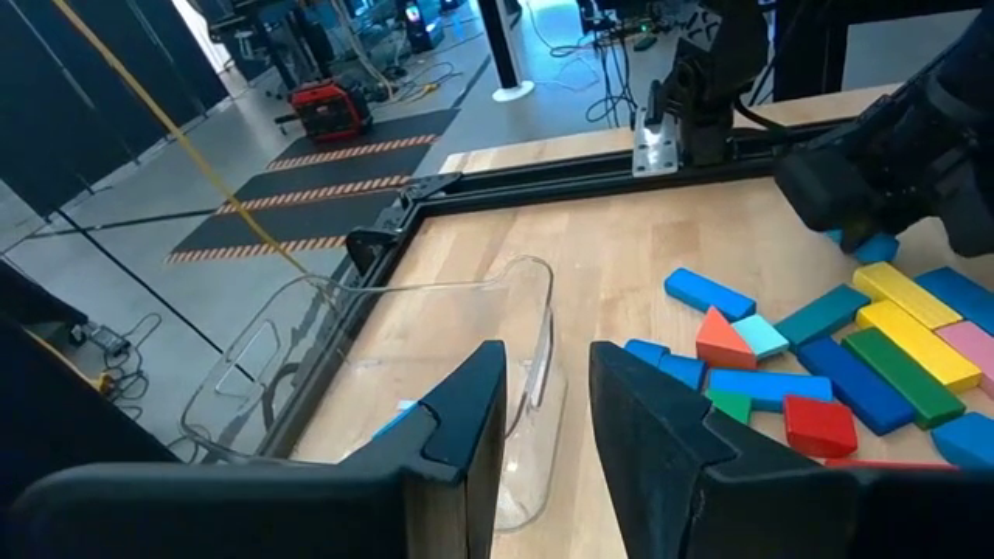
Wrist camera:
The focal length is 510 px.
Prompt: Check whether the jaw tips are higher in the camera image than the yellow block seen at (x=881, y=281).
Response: No.

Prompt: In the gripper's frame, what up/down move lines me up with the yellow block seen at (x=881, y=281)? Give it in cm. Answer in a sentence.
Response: The up/down move of the end effector in its own frame that lines it up with the yellow block seen at (x=881, y=281) is 7.0 cm down.

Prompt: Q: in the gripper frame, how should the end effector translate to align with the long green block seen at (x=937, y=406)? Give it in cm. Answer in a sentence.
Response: The lateral and vertical move bringing the gripper in line with the long green block seen at (x=937, y=406) is 24.9 cm right and 11.3 cm down.

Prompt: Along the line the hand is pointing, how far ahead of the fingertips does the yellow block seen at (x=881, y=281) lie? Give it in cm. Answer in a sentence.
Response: To be level with the yellow block seen at (x=881, y=281), the gripper must still advance 25.7 cm.

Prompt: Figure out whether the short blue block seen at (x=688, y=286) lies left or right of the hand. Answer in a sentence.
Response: The side of the gripper that the short blue block seen at (x=688, y=286) is on is the right.

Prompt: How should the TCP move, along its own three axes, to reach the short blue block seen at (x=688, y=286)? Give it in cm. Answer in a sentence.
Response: Using the gripper's own axes, the move from the fingertips to the short blue block seen at (x=688, y=286) is 14.9 cm right, 9.2 cm down and 30.7 cm forward.

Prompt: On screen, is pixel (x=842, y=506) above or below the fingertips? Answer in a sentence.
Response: In the image, pixel (x=842, y=506) is below the fingertips.

